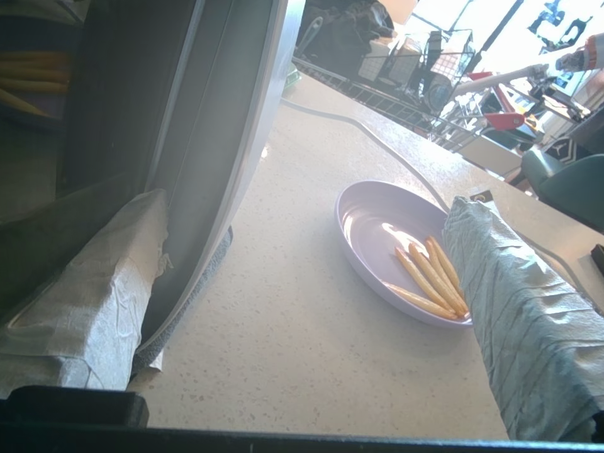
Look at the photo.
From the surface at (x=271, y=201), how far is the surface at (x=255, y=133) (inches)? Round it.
12in
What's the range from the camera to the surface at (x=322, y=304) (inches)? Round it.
13in
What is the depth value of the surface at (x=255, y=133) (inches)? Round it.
5in
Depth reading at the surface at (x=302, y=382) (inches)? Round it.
11in
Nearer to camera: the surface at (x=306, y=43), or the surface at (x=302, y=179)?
the surface at (x=302, y=179)
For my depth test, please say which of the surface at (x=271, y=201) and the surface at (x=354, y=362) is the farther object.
the surface at (x=271, y=201)
